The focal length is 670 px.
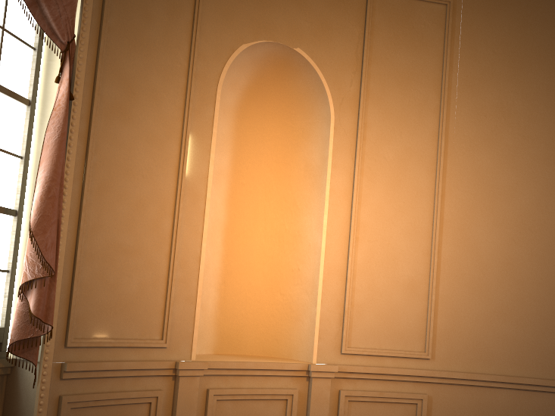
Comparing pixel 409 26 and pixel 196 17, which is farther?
pixel 409 26

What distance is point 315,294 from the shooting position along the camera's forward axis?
4.84m

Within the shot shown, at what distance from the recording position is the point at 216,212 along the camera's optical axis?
4.94m

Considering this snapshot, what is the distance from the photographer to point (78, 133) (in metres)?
3.81

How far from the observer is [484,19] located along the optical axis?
17.6 ft

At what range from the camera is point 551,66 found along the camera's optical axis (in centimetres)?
526

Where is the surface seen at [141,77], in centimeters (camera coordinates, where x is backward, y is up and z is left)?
(-416, 79, 82)

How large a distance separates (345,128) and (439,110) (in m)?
0.80

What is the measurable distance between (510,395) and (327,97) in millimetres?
2626

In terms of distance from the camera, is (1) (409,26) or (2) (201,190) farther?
(1) (409,26)

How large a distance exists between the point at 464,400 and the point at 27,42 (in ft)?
12.5

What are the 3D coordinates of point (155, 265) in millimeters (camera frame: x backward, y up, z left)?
(-4172, -355, 753)

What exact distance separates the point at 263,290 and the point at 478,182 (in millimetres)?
1854

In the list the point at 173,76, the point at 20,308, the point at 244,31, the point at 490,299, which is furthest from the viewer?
the point at 490,299

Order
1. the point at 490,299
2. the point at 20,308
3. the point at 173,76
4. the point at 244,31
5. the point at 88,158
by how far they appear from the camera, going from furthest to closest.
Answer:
1. the point at 490,299
2. the point at 244,31
3. the point at 173,76
4. the point at 88,158
5. the point at 20,308

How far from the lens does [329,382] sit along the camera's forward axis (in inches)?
186

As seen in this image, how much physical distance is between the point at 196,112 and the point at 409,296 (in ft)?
6.81

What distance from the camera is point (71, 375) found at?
3.70 m

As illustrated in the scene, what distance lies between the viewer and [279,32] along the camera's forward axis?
16.0 ft

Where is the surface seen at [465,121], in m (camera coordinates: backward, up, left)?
(-5.23, 0.68, -1.47)

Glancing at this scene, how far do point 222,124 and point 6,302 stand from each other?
2045 millimetres

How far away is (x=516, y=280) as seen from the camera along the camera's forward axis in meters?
5.05

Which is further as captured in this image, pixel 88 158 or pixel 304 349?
pixel 304 349
